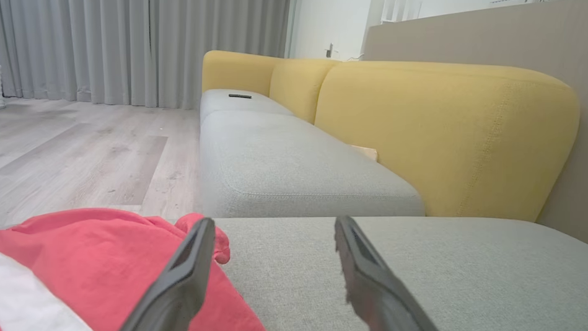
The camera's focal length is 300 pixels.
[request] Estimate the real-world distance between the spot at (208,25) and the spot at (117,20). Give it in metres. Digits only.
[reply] 0.925
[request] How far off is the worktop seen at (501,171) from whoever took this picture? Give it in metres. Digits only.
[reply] No worktop in view.
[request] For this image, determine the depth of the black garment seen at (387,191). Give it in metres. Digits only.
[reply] Not in this picture.
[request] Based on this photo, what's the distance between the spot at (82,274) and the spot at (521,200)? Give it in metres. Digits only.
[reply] 0.978
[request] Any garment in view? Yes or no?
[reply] Yes.
